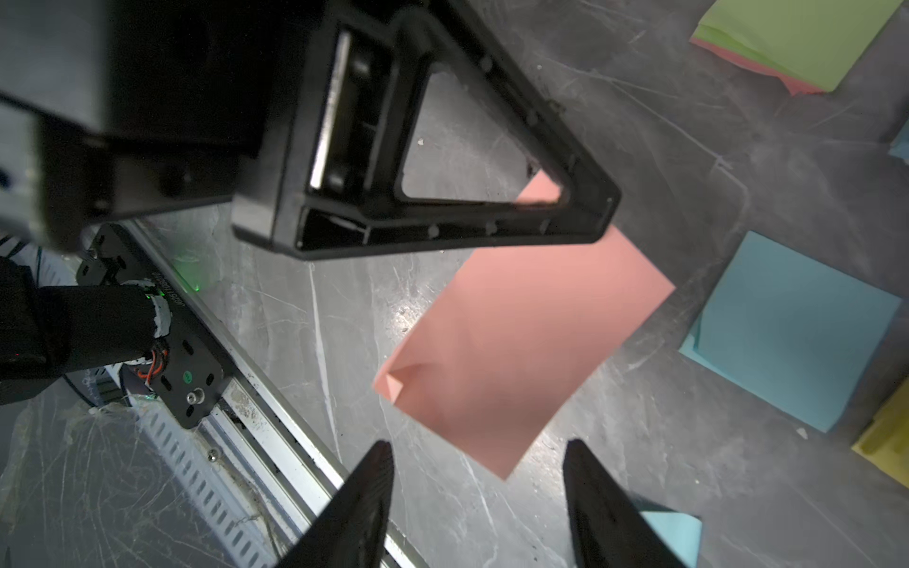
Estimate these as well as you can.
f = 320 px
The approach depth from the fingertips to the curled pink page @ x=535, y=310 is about 2 centimetres.
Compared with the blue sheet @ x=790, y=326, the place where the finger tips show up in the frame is lower.
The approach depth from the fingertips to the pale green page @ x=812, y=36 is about 14 centimetres.
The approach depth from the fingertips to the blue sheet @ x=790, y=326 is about 9 centimetres.
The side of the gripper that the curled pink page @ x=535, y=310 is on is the right.
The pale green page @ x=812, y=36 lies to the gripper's right.
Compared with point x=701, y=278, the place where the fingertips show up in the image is lower.
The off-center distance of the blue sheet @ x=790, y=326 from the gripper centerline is 18 centimetres to the right.
